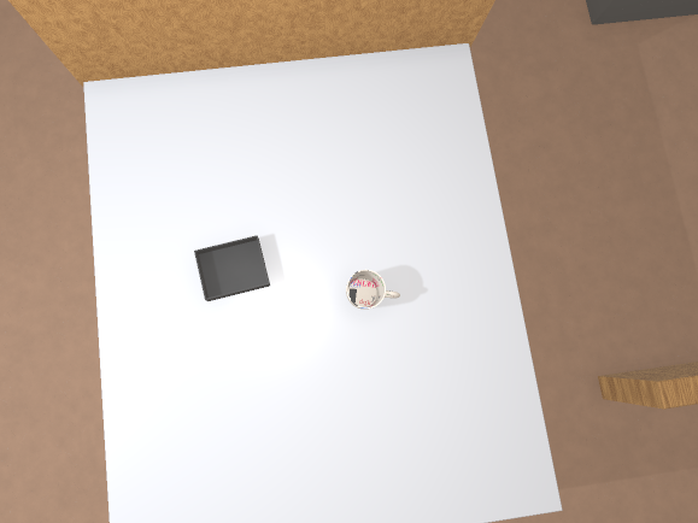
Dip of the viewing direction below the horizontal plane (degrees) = 78
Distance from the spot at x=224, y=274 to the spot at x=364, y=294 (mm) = 329
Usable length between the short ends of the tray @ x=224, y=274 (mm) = 141
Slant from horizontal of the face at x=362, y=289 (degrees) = 0
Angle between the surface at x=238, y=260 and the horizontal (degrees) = 0
